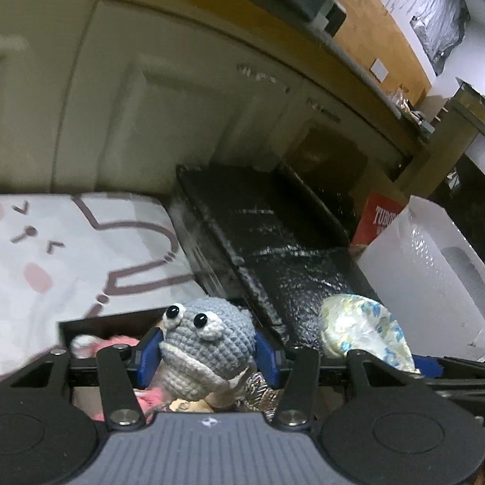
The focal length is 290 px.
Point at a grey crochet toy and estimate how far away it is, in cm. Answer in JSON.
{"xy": [205, 348], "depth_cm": 12.5}
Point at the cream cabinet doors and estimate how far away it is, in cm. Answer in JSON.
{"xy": [18, 104], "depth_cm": 24.7}
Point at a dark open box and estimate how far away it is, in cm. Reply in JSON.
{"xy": [103, 321], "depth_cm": 22.8}
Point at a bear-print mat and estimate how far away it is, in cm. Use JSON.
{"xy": [0, 264], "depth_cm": 26.9}
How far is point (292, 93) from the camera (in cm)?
40.9
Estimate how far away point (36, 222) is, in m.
0.33
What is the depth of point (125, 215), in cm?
41.2
